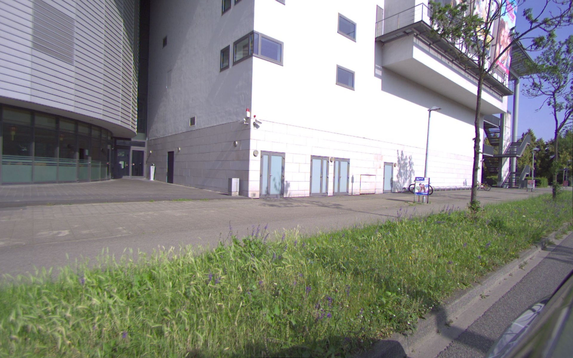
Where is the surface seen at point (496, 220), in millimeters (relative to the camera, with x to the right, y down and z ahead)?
(5320, 1078, 7365)

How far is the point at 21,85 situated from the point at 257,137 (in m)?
9.39

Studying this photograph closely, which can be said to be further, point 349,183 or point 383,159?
point 383,159

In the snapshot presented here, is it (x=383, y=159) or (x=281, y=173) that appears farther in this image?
(x=383, y=159)

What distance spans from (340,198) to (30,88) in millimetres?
14192

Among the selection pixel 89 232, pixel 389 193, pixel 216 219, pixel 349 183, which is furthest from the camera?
pixel 389 193

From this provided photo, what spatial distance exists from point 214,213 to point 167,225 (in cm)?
205

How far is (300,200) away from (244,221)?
572 centimetres

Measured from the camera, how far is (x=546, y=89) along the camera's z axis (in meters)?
16.3

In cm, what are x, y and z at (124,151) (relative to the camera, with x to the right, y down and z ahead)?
(-1434, -216, 2695)

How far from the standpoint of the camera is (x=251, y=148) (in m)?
13.6

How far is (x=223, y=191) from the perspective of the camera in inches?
603

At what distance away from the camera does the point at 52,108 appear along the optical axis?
1306 centimetres

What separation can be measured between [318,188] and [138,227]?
11.2 meters

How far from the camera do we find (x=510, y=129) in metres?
41.6

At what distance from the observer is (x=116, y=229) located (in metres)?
6.17

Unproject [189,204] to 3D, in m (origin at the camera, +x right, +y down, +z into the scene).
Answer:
(-3.24, 0.98, 10.30)

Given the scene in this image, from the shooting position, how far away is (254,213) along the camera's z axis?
9.27m

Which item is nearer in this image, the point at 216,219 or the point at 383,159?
the point at 216,219

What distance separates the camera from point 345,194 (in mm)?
17581

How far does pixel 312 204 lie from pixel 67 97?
39.0 feet

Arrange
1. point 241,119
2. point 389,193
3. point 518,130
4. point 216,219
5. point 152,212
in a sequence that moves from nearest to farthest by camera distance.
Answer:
point 216,219 < point 152,212 < point 241,119 < point 389,193 < point 518,130

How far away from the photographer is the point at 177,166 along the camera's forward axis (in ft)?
66.3
